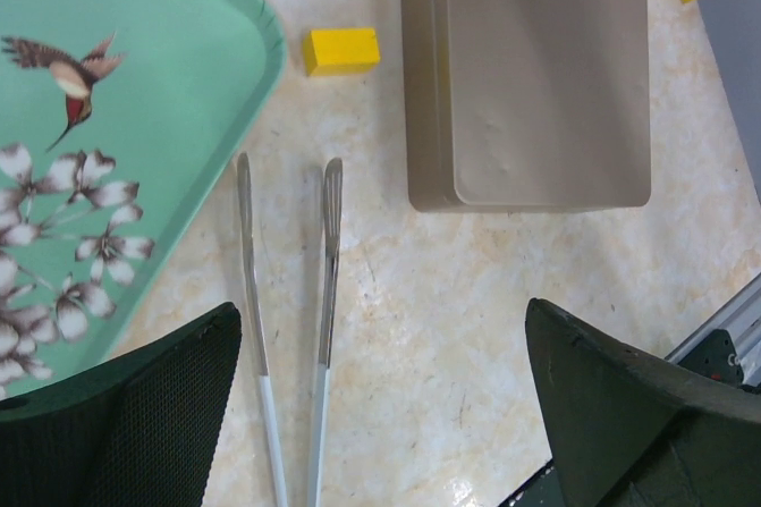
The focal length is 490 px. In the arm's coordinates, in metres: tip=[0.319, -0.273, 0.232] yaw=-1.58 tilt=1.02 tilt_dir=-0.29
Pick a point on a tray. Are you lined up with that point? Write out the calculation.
Tray: pixel (136, 60)
Spot straight below the gripper: (257, 300)
Gap right in the image ≈ -0.083 m
Gap up in the image ≈ 0.152 m
Image right, in the arm's axes = (cos(yaw), sin(yaw)) = (cos(-1.58), sin(-1.58)) = (-0.009, -1.000)
Image up, in the arm's axes = (-sin(yaw), cos(yaw)) = (1.000, -0.009)
Move = gap right · image right + gap up · image up = -0.083 · (-0.009, -1.000) + 0.152 · (1.000, -0.009) = (0.153, 0.082) m
New position = tip + move = (0.319, -0.273) + (0.153, 0.082) = (0.472, -0.191) m
Length of the move = √(0.153² + 0.082²) = 0.174 m
Lined up (within 0.02 m)? 0.174 ≥ 0.02, so no
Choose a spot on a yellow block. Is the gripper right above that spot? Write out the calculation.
Yellow block: pixel (340, 50)
Spot straight below the gripper: (257, 300)
Gap right in the image ≈ 0.046 m
Gap up in the image ≈ 0.177 m
Image right, in the arm's axes = (cos(yaw), sin(yaw)) = (cos(-1.58), sin(-1.58)) = (-0.009, -1.000)
Image up, in the arm's axes = (-sin(yaw), cos(yaw)) = (1.000, -0.009)
Move = gap right · image right + gap up · image up = 0.046 · (-0.009, -1.000) + 0.177 · (1.000, -0.009) = (0.177, -0.048) m
New position = tip + move = (0.319, -0.273) + (0.177, -0.048) = (0.496, -0.321) m
Length of the move = √(0.177² + (-0.048)²) = 0.183 m
Lined up (within 0.02 m)? 0.183 ≥ 0.02, so no
